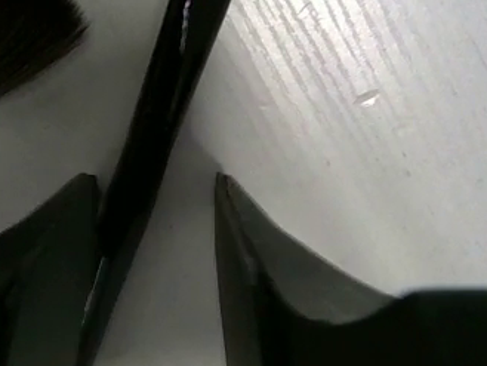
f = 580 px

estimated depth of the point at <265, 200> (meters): 0.154
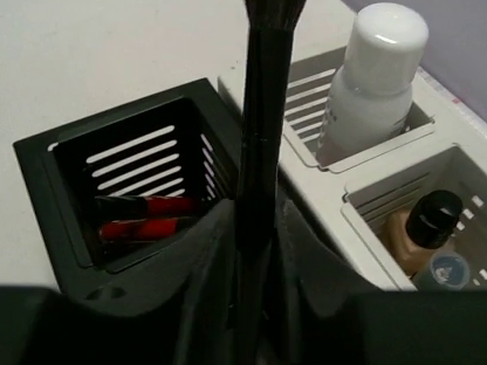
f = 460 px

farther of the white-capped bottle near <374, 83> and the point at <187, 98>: point at <187, 98>
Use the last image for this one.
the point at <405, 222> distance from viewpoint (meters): 0.248
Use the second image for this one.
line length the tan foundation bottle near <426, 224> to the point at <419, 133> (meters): 0.048
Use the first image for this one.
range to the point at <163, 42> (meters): 0.130
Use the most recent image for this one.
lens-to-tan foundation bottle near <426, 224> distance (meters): 0.228
